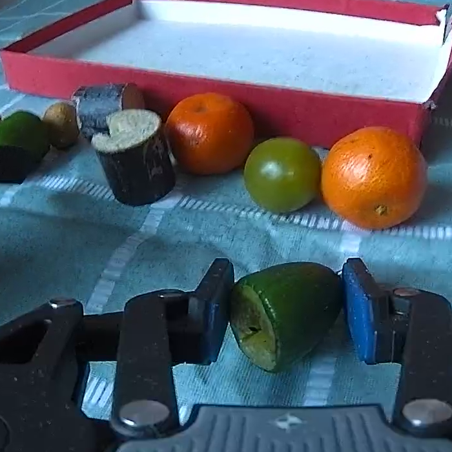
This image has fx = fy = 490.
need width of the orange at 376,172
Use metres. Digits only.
0.042

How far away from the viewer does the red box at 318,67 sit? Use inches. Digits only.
13.9

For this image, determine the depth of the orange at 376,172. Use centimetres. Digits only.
18.6

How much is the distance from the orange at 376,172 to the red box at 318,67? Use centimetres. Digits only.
18.3

